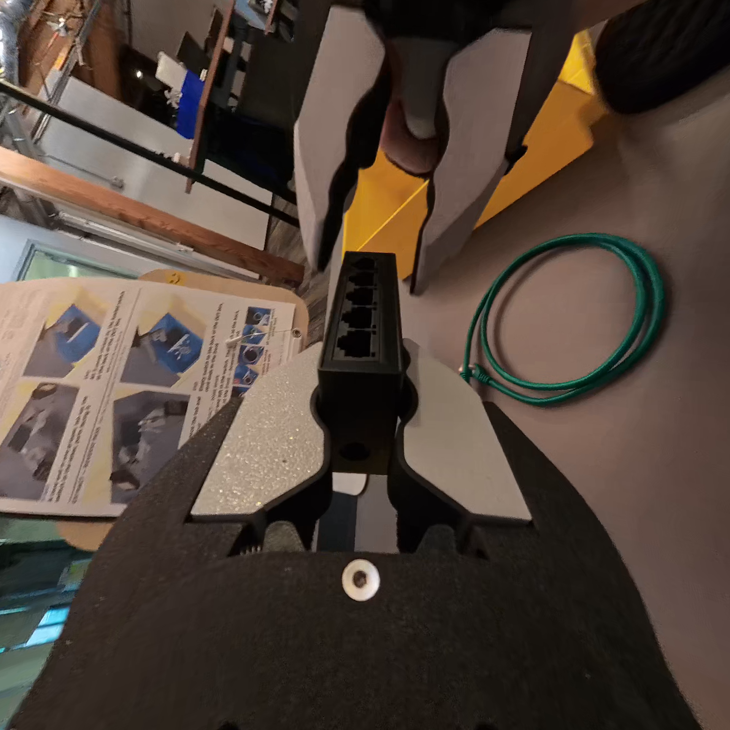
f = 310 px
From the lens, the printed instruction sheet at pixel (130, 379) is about 37 centimetres away.
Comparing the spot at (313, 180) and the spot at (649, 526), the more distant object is the spot at (649, 526).
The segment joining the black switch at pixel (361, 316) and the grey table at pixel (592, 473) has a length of 23 centimetres.
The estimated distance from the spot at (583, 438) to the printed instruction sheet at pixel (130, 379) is 47 centimetres.
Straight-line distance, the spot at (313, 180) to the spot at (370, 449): 11 centimetres.
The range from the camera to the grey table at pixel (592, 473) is 23 centimetres.
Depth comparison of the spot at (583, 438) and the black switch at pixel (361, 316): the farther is the spot at (583, 438).
